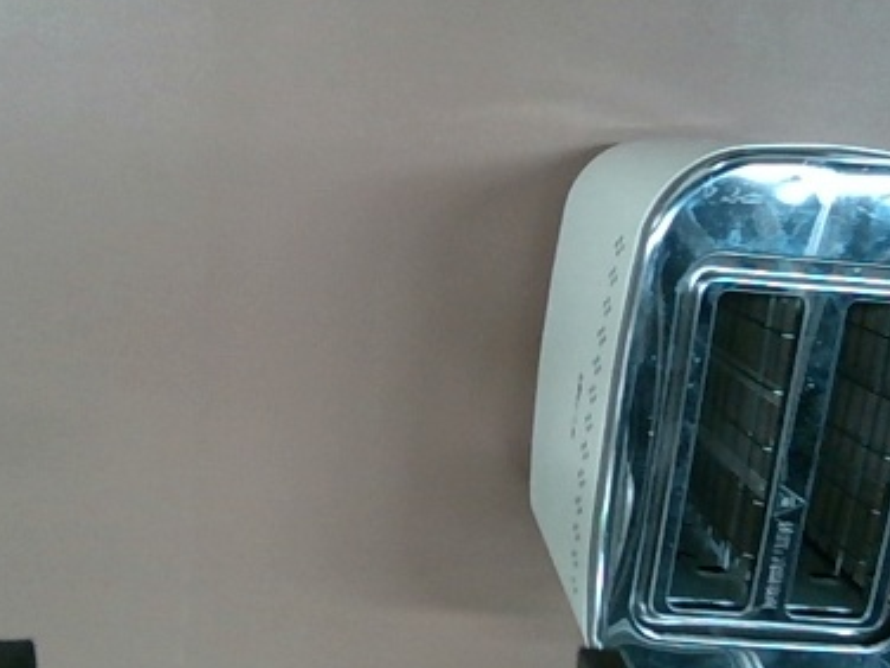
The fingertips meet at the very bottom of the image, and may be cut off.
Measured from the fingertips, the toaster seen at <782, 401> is 10.9 inches away.
